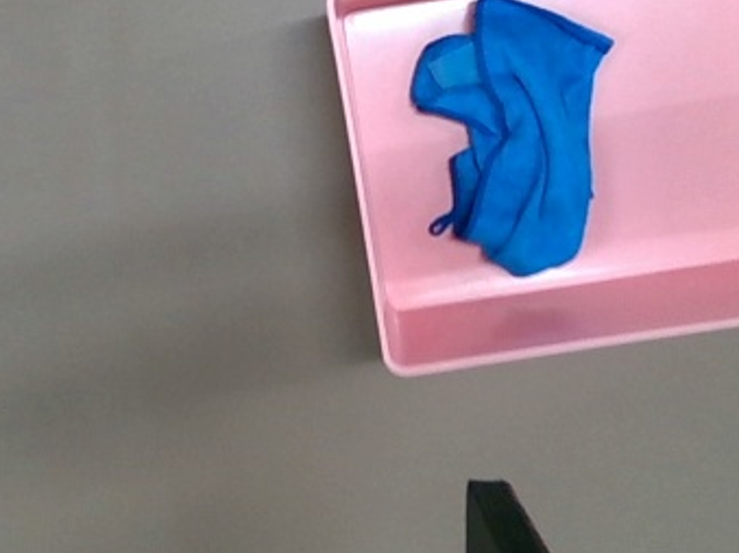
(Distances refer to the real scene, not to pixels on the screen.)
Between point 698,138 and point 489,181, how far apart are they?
154 mm

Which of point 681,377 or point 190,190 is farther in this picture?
point 681,377

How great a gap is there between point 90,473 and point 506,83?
0.426m

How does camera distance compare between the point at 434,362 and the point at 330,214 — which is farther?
the point at 330,214

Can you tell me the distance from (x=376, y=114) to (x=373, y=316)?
0.148 m

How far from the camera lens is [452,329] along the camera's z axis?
1.921 feet

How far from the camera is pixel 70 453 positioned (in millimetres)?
647

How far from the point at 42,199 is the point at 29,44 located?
0.369ft

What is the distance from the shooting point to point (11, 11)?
56.0 cm

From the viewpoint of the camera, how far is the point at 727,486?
67.4 centimetres

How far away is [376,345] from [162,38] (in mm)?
271

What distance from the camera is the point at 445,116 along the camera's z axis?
1.888ft

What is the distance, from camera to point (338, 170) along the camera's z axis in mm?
601

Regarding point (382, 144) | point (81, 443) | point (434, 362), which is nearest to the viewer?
point (434, 362)

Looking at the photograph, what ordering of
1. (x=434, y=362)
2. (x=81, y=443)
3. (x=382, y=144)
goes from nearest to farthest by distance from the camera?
(x=434, y=362) < (x=382, y=144) < (x=81, y=443)

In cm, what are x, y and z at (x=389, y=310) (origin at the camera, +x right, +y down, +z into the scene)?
(1.2, 2.3, 60.6)

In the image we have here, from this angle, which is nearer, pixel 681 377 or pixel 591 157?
pixel 591 157

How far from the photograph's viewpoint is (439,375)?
643mm

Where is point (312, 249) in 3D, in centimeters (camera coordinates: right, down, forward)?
(-4.2, -2.0, 61.4)

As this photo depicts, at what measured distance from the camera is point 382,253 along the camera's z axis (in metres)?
0.616

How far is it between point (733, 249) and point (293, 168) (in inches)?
12.44

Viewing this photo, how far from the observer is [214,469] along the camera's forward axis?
0.654 meters

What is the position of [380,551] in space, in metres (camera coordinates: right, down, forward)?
(0.006, 0.211, 0.677)
